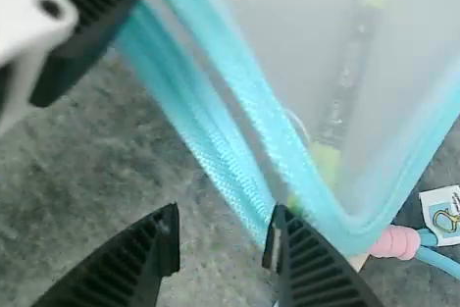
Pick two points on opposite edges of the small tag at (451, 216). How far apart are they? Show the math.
Physical size ≈ 2.9 cm
Edges: (445, 188), (458, 243)
Apparent size = √((458 − 445)² + (243 − 188)²) = 57 px
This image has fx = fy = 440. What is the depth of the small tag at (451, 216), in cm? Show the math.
Distance = focal length × physical size ÷ apparent size = 440 × 2.9 ÷ 57 = 22.4 cm
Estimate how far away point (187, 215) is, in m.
0.214
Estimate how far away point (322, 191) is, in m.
0.138
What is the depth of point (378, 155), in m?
0.227
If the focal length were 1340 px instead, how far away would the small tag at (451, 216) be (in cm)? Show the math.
Distance = focal length × physical size ÷ apparent size = 1340 × 2.9 ÷ 57 = 68.2 cm
